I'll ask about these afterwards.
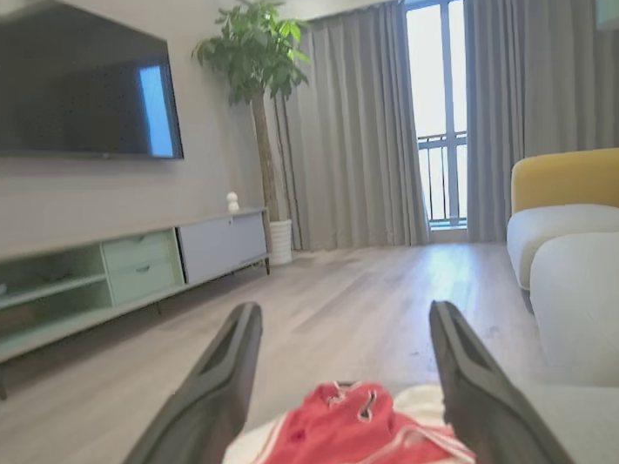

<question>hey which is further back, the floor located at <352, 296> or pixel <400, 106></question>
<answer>pixel <400, 106></answer>
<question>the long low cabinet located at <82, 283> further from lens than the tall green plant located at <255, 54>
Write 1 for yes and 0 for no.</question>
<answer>0</answer>
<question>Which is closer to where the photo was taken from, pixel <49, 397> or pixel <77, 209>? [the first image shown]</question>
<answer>pixel <49, 397></answer>
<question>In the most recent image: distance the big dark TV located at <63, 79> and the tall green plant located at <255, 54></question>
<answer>~1.49 m</answer>
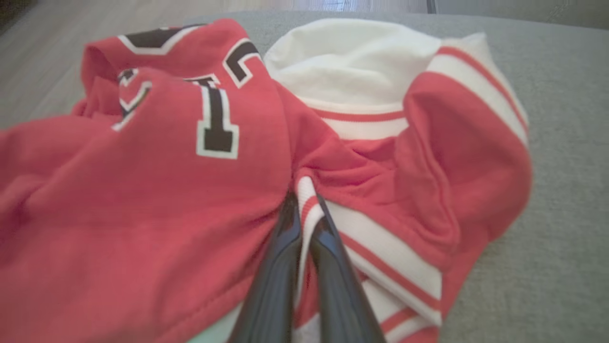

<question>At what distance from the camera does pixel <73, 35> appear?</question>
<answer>~0.93 m</answer>
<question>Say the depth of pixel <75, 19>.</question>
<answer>~0.96 m</answer>
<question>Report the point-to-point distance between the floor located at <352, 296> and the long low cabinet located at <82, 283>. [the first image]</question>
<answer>~1.32 m</answer>
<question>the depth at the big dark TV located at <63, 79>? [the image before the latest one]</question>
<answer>~2.17 m</answer>
